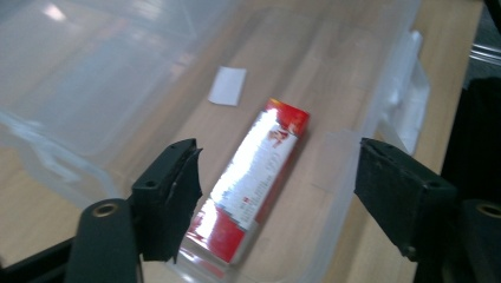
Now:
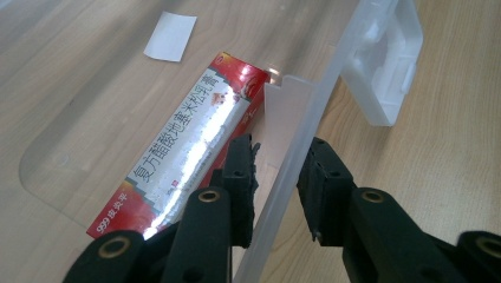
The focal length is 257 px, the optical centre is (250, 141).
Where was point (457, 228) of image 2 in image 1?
hidden
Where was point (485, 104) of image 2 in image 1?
[432, 115]
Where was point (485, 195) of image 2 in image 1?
hidden
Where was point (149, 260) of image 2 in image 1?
on the gripper
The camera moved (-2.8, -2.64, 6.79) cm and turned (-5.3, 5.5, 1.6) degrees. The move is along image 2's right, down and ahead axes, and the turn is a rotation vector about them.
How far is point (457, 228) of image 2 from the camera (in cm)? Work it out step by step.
Same point in image 1: hidden, so can't triangulate
Estimated depth: about 16.5 cm
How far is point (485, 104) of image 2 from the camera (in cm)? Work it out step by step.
Same point in image 1: (432, 115)
Lens distortion: small
Corrected for the turn = (432, 115) rotated by (5.3, -5.5, -1.6) degrees = (398, 88)
Parallax in x = 398 - 485 = -87 px
Pixels from centre = 398 - 250 = 148 px
Depth = (focal length * move right - pixels from centre * move ahead) / parallax = (257 * (-2.8) - 148 * 6.79) / (-87) = (-719.6 - 1004.92) / (-87) = -1724.52 / (-87) = 19.8 cm
